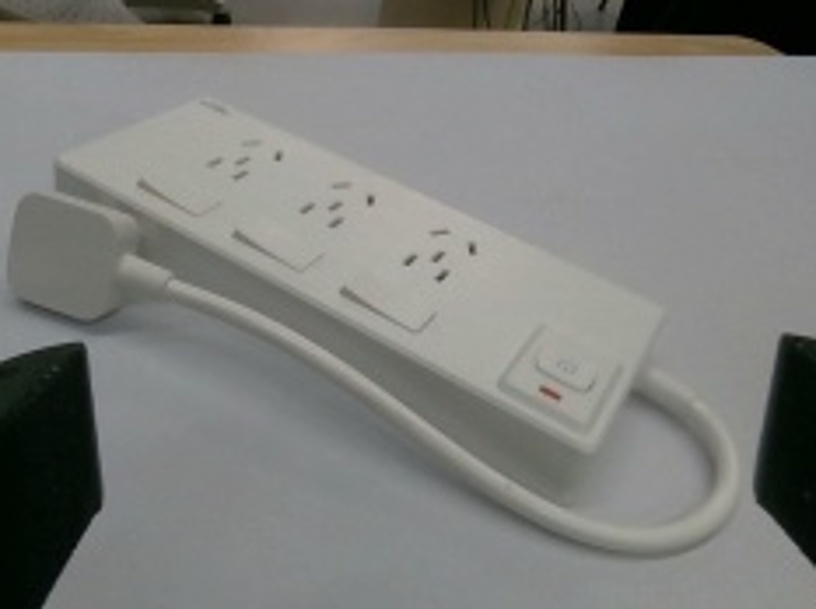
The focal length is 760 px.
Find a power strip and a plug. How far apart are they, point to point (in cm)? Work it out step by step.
Power strip: at (502, 337), depth ≈ 23.9 cm
Plug: at (75, 267), depth ≈ 23.8 cm
Gap across the image ≈ 13.6 cm
Depth gap = 23.9 - 23.8 = 0.1 cm
Total distance = √(gap across the image² + depth gap²) = √(13.6² + 0.1²) = 13.6 cm
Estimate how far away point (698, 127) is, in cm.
46.7
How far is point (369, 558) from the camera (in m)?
0.199
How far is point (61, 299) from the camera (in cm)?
24.2
